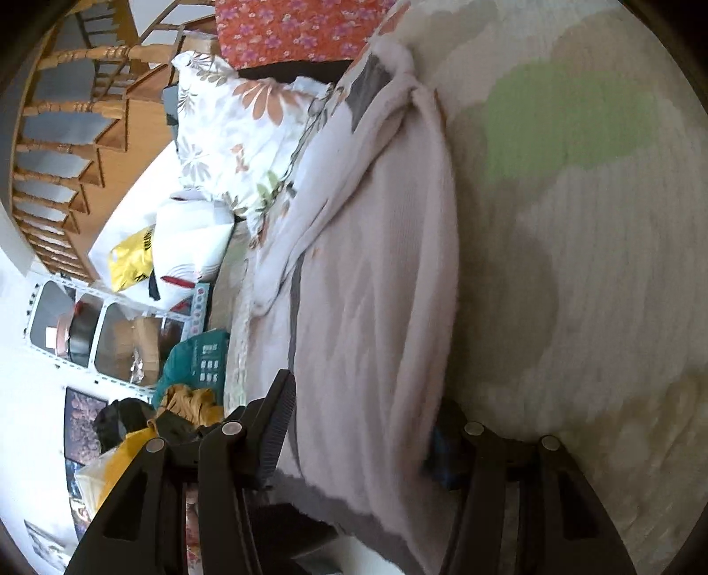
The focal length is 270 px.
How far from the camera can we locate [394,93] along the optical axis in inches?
5.69

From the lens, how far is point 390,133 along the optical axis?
0.160 meters

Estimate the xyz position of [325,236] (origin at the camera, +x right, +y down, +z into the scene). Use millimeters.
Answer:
(-21, -61, 237)

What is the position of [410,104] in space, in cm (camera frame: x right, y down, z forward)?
(4.2, -13.7, 14.7)

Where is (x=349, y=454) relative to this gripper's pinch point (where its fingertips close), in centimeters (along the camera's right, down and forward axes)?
(-0.1, 5.3, 1.6)

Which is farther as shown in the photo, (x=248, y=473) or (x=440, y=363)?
(x=440, y=363)

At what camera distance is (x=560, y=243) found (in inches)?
2.59

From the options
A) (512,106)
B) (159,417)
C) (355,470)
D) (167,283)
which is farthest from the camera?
(167,283)

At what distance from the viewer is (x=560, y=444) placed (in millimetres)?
57

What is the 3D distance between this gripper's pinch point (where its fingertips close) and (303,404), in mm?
94

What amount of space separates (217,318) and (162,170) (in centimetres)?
62.6

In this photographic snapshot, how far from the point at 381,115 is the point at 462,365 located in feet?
0.543

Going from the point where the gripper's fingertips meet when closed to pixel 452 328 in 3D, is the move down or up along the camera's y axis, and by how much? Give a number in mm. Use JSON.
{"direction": "up", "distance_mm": 27}

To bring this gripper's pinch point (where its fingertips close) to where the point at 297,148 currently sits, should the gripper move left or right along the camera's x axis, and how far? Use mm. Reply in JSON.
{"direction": "left", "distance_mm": 108}

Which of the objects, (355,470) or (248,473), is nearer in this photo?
(248,473)

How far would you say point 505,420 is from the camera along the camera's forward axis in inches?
3.06

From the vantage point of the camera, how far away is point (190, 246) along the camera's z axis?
0.833 metres

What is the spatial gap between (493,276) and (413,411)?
0.190 feet

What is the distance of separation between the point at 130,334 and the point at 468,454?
4.783 ft

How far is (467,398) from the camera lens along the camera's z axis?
9.4 cm

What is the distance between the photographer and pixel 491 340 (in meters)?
0.089

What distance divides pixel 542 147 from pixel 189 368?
101.0cm

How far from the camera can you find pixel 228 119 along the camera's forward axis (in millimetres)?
441

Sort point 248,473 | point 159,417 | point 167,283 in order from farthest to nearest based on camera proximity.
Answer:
point 167,283
point 159,417
point 248,473

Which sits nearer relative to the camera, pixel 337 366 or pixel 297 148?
pixel 337 366

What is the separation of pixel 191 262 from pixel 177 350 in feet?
1.064

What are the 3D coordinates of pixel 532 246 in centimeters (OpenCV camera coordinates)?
(6.2, -2.0, 7.6)
